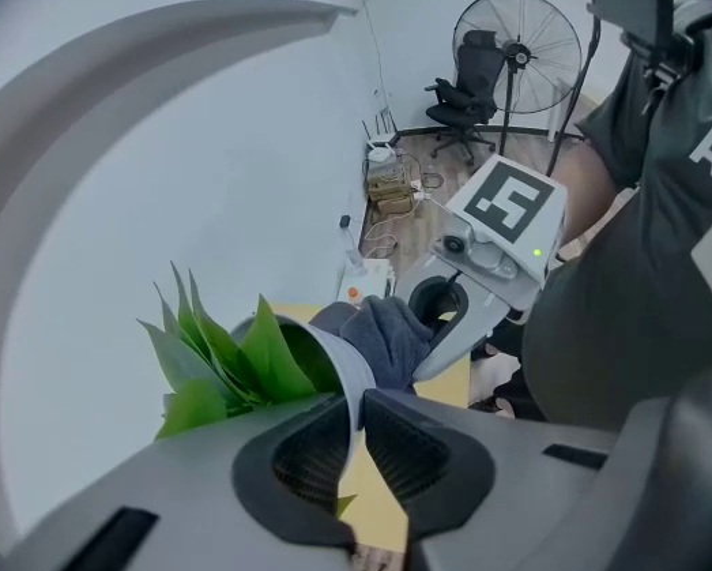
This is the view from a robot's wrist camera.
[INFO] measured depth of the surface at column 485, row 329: 145mm
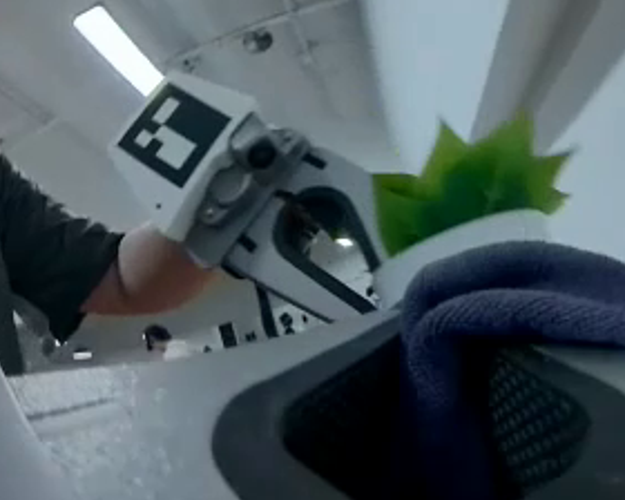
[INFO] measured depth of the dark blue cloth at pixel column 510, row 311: 73mm
